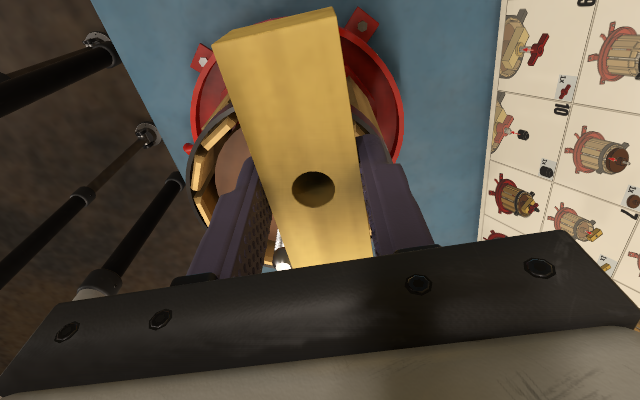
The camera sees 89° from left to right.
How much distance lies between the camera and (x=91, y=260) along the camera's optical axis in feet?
5.440

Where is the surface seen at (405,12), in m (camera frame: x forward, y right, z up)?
(0.373, 0.098, 0.215)

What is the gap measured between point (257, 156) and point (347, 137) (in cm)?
3.5

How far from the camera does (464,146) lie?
470mm

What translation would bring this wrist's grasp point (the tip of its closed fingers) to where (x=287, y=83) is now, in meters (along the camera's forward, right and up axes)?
(-0.043, -0.008, 0.022)

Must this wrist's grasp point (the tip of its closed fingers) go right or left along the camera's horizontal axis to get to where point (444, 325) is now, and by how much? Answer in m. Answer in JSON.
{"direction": "right", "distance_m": 0.023}

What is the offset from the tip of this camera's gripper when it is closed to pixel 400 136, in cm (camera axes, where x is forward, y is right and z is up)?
(24.3, 10.1, 6.0)

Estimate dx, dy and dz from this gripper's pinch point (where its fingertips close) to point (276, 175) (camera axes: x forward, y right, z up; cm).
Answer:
(-2.3, -1.5, -0.7)

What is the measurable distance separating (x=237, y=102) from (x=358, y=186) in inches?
2.21

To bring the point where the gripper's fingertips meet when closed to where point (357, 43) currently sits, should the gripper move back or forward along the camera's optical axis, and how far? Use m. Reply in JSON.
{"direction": "forward", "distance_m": 0.184}

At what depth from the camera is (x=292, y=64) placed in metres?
0.105

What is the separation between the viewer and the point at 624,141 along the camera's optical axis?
0.321 m

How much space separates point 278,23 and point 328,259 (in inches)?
4.00

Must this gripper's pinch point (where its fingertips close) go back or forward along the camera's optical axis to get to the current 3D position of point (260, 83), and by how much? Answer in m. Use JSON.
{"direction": "back", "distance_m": 0.043}

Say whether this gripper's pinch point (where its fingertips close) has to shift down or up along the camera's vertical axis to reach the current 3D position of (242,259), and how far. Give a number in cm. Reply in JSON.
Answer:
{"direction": "down", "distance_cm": 3.5}

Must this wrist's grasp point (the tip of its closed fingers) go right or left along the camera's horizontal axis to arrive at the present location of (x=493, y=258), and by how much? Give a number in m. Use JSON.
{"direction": "right", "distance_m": 0.035}

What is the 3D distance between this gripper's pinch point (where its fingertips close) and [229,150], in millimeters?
155

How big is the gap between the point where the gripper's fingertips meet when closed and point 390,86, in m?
0.258

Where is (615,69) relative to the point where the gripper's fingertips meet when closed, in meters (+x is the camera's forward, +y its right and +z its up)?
(0.151, 0.278, 0.105)

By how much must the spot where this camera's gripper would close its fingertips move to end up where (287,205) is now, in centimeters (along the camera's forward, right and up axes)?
(-1.4, -1.1, -1.9)
